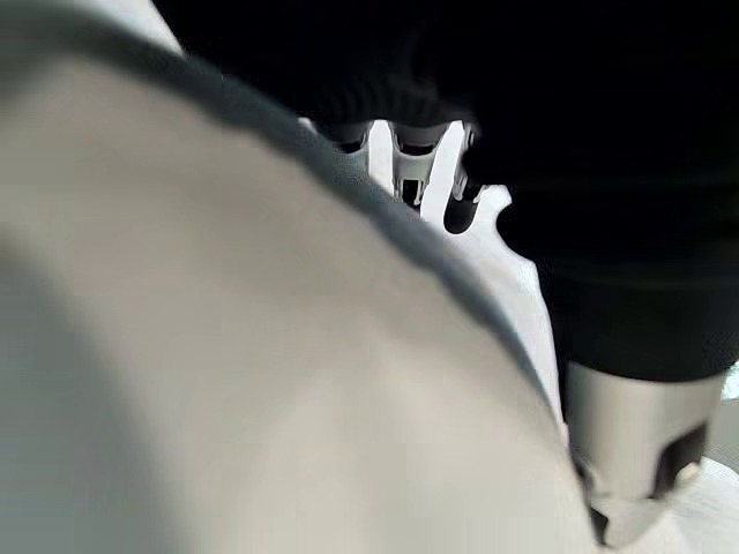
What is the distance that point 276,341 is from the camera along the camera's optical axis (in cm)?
7.2

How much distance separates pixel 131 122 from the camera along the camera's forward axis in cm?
7.7

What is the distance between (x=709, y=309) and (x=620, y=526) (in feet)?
0.208

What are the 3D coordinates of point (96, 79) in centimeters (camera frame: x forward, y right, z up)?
(7.7, -6.0, 4.7)

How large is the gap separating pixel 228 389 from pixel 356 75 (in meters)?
0.065

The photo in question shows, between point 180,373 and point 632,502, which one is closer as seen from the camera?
point 180,373

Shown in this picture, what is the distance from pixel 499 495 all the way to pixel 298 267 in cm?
6.6

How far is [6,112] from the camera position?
0.073 metres

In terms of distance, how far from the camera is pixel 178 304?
68 mm

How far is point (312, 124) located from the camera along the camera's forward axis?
10.8 centimetres

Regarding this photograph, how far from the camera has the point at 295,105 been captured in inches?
3.26

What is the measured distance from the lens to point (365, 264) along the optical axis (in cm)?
8.6

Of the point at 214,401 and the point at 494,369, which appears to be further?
the point at 494,369

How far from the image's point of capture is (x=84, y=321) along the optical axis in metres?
0.061

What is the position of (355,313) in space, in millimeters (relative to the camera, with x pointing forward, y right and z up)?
(81, -5, -4)

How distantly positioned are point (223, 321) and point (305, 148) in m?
0.050

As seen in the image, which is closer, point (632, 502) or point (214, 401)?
point (214, 401)

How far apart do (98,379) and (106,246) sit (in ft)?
0.080

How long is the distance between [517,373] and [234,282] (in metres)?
0.073

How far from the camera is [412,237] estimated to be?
0.316 feet

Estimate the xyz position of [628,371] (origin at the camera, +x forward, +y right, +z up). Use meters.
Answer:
(0.074, 0.051, -0.015)
